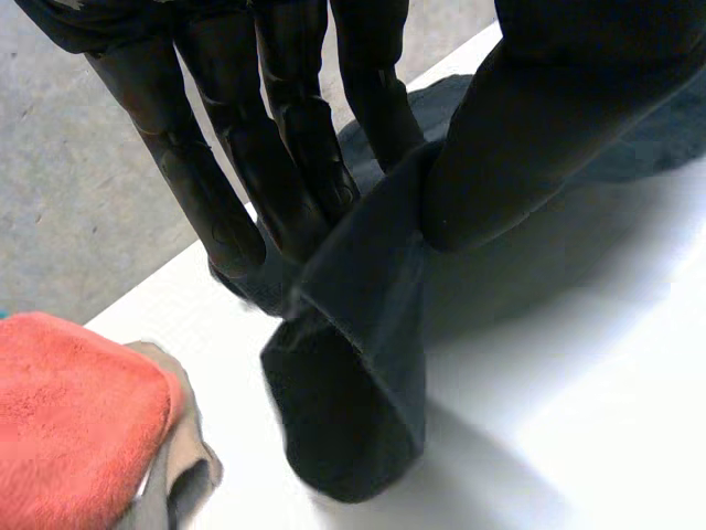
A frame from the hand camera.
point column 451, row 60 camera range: 808mm
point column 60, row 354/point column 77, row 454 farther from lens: Point column 60, row 354
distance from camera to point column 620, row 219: 273mm
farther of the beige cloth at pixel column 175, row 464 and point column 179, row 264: Point column 179, row 264
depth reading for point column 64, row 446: 264mm
